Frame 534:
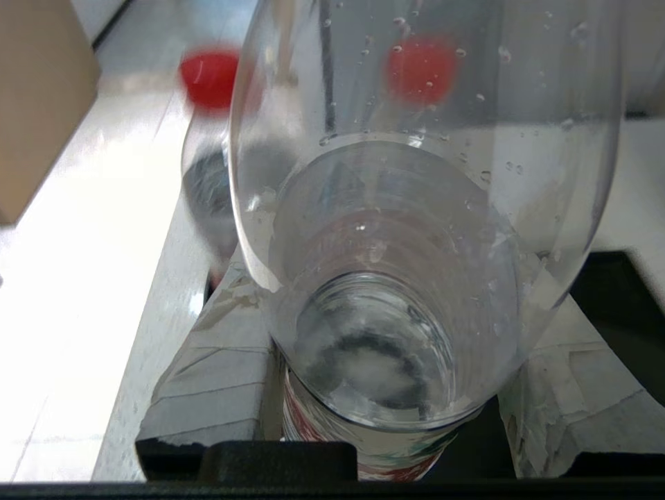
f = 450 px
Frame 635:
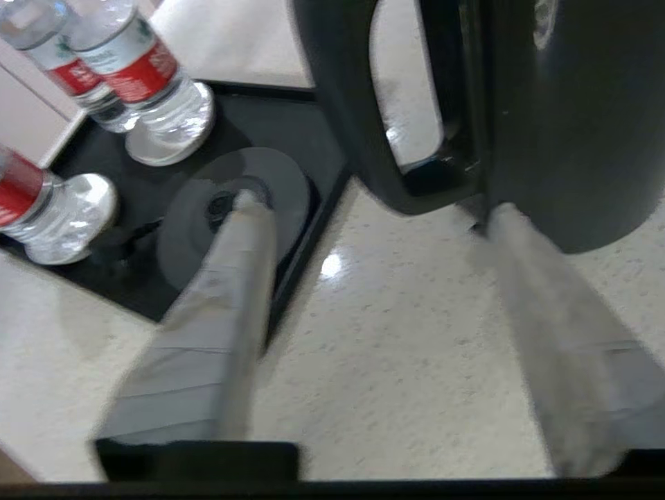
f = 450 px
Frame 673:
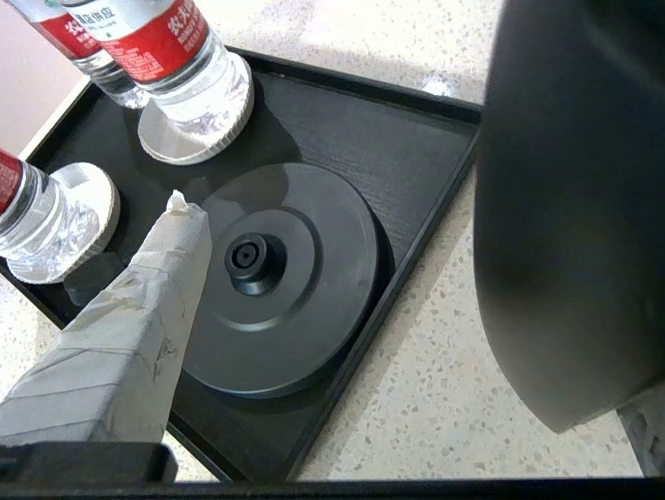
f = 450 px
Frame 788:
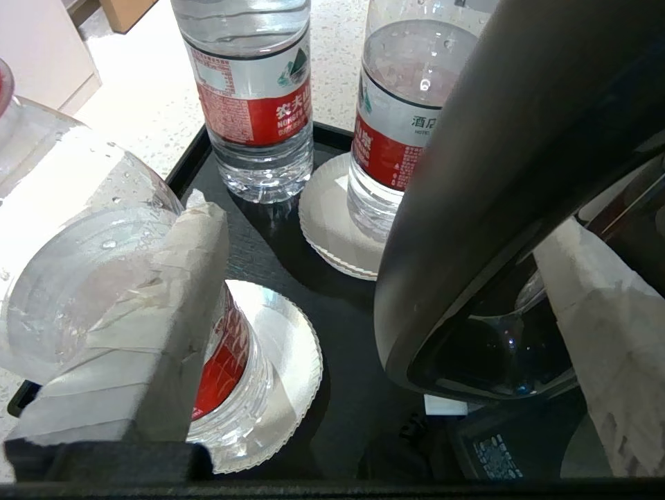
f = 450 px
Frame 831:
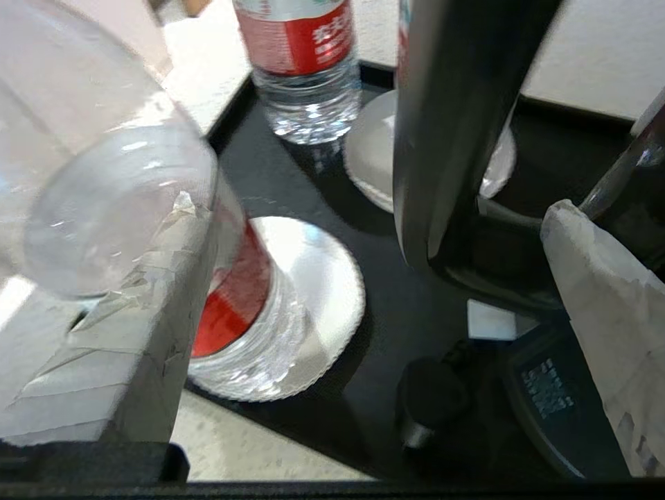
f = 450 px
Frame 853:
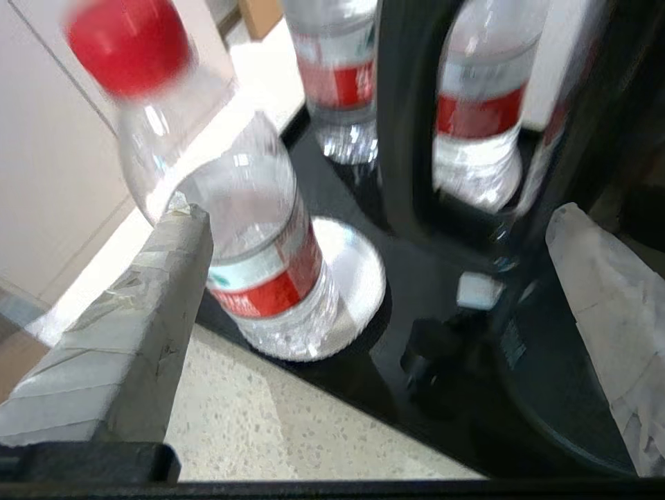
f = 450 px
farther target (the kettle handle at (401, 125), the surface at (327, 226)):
The surface at (327, 226).
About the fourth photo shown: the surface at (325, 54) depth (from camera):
0.38 m.
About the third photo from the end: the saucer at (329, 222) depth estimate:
0.26 m.
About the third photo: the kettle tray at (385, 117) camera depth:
0.28 m.
